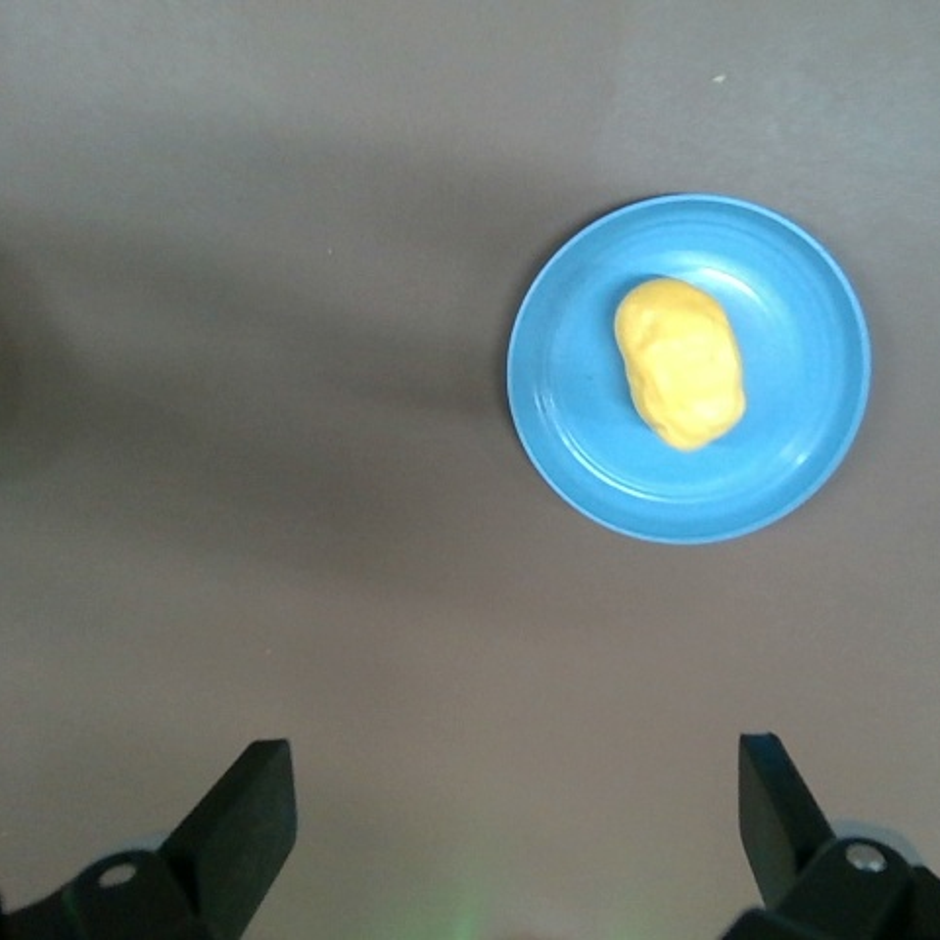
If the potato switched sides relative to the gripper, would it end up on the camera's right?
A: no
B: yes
A: no
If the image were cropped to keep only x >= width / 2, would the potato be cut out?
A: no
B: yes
A: no
